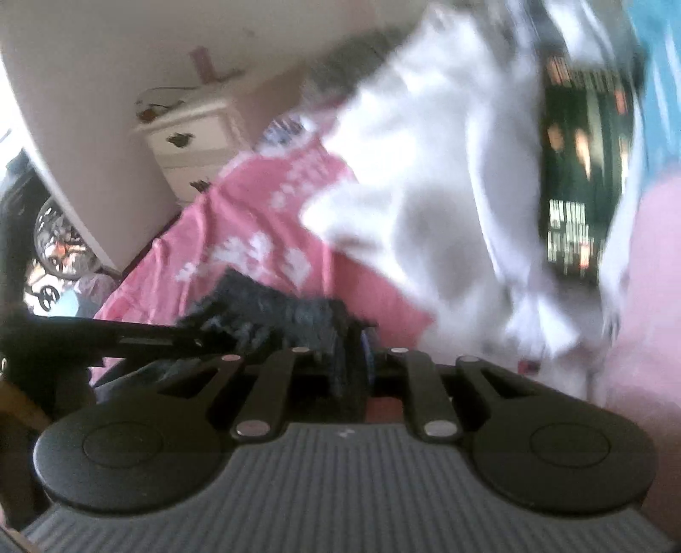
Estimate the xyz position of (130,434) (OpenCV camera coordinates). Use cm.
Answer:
(-4.4, 3.3, 4.8)

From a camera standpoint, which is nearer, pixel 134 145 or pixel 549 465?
pixel 549 465

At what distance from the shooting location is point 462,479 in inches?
1.70

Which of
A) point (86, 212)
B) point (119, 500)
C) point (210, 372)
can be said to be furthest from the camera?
point (86, 212)

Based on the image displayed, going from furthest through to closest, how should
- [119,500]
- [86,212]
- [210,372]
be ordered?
[86,212]
[210,372]
[119,500]

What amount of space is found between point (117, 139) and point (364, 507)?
54.22 inches

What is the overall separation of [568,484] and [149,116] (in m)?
1.390

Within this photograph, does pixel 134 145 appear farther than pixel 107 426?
Yes

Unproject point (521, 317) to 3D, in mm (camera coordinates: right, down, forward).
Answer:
(108, 26, 177)

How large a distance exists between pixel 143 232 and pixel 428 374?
139.3 centimetres

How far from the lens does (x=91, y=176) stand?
34.49 inches

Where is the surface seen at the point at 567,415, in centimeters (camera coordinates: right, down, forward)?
(4.9, 3.1, 5.4)

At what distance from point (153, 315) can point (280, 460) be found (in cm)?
33.1

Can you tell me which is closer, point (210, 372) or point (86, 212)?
point (210, 372)

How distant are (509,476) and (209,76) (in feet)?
4.291

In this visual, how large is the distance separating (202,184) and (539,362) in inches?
37.57

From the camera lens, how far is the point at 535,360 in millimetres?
176

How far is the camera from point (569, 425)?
0.051 meters

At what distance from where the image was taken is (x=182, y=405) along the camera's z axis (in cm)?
6.1

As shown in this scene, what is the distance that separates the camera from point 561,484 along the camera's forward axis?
3.7cm

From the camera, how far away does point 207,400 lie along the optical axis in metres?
0.065

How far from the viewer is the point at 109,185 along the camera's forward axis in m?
0.952

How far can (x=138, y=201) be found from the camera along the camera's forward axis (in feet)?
3.529
